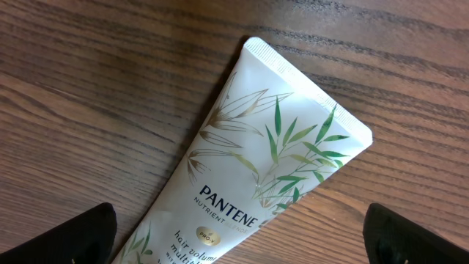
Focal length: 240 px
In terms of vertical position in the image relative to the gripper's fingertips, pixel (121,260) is further down.
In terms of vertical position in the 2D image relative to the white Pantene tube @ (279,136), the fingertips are further down.
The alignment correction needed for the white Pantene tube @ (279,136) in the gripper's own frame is 2.1 centimetres right and 2.2 centimetres up.
